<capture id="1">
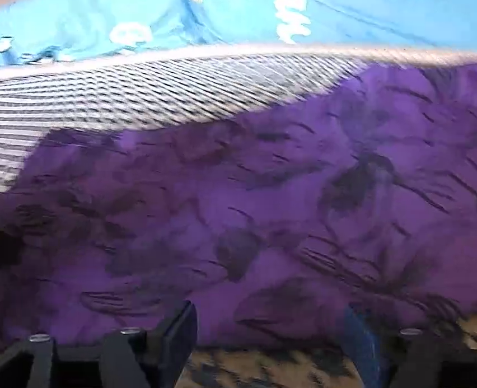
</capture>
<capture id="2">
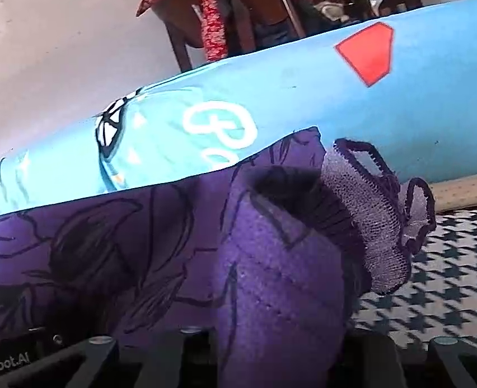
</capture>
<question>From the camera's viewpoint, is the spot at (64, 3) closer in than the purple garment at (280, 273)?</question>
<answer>No.</answer>
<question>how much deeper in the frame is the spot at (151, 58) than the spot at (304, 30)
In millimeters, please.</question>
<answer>515</answer>
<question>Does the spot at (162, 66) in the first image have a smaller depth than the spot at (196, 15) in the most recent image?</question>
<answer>Yes.</answer>
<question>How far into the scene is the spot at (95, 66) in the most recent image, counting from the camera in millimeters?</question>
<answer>1687</answer>
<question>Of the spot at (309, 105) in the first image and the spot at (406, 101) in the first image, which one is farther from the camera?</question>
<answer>spot at (309, 105) in the first image</answer>
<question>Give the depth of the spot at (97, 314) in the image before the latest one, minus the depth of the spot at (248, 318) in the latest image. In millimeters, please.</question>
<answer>119</answer>
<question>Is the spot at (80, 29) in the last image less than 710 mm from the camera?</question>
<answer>No.</answer>
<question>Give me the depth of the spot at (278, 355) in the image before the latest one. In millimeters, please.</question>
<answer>173</answer>
